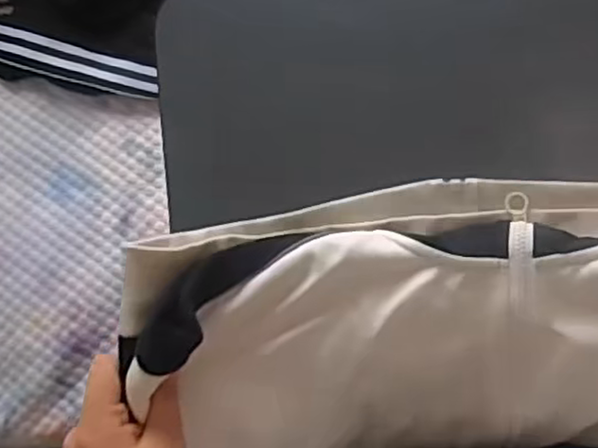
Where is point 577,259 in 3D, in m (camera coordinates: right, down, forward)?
(0.190, 0.024, 0.434)

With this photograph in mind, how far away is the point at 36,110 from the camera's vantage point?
0.912 metres

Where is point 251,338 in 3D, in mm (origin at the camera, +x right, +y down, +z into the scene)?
(-28, 76, 490)

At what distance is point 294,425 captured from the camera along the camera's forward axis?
530mm

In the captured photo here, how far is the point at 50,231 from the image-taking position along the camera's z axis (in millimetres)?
902

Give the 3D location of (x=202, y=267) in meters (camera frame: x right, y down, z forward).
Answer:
(-0.059, 0.025, 0.468)

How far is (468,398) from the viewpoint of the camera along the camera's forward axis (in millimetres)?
507

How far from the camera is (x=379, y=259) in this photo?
0.468 meters

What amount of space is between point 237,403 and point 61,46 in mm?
601

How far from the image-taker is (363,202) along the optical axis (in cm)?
50.6

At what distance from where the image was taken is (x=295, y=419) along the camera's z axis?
0.529 m

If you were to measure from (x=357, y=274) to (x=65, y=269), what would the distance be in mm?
530

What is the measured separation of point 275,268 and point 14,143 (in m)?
0.572

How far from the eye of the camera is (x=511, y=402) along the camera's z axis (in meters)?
0.494

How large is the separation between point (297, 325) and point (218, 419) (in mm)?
87

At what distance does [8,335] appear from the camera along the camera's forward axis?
905 mm
